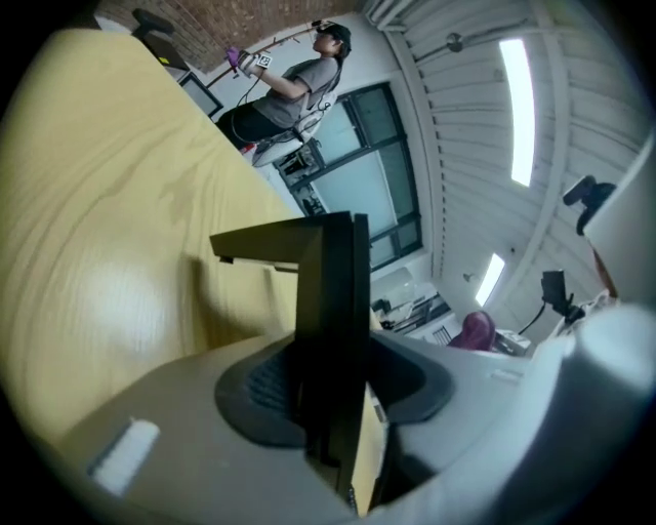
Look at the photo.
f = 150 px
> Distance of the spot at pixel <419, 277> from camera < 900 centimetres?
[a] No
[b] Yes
b
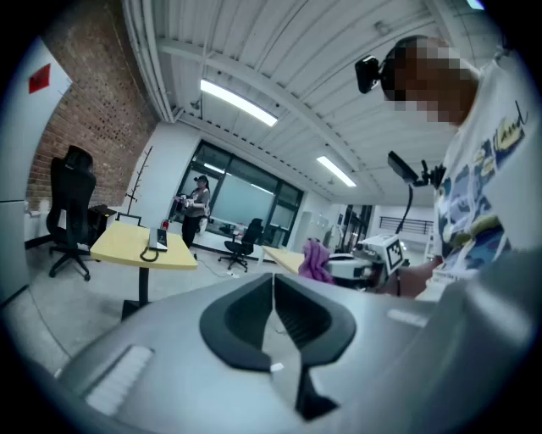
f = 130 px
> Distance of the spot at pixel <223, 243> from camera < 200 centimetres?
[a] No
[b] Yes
a
